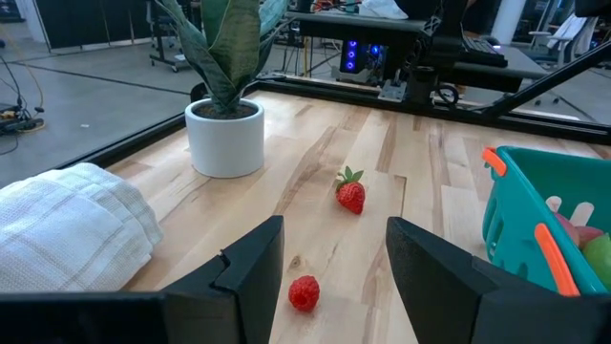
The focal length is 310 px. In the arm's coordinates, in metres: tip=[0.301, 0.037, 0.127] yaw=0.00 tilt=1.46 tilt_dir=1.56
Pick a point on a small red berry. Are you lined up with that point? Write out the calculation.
Small red berry: pixel (304, 292)
Spot straight below the gripper: below the image
Gap right in the image ~ -0.002 m
Gap up in the image ~ 0.094 m
Image right, in the arm's axes = (cos(yaw), sin(yaw)) = (cos(0.00), sin(0.00)) = (1.000, 0.000)
Image up, in the arm's axes = (-sin(yaw), cos(yaw)) = (0.000, 1.000)
Move = gap right * image right + gap up * image up = -0.002 * (1.000, 0.000) + 0.094 * (0.000, 1.000) = (-0.002, 0.094) m
Goal = tip + move = (0.301, 0.037) + (-0.002, 0.094) = (0.299, 0.131) m
Length of the move = sqrt((-0.002)**2 + 0.094**2) = 0.094 m
Lined up (within 0.02 m)? 0.094 >= 0.02, so no
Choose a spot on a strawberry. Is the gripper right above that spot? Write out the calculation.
Strawberry: pixel (350, 193)
Spot straight below the gripper: below the image
Gap right in the image ~ 0.051 m
Gap up in the image ~ 0.237 m
Image right, in the arm's axes = (cos(yaw), sin(yaw)) = (cos(0.00), sin(0.00)) = (1.000, 0.000)
Image up, in the arm's axes = (-sin(yaw), cos(yaw)) = (0.000, 1.000)
Move = gap right * image right + gap up * image up = 0.051 * (1.000, 0.000) + 0.237 * (0.000, 1.000) = (0.051, 0.237) m
Goal = tip + move = (0.301, 0.037) + (0.051, 0.237) = (0.352, 0.274) m
Length of the move = sqrt(0.051**2 + 0.237**2) = 0.242 m
Lined up (within 0.02 m)? 0.242 >= 0.02, so no
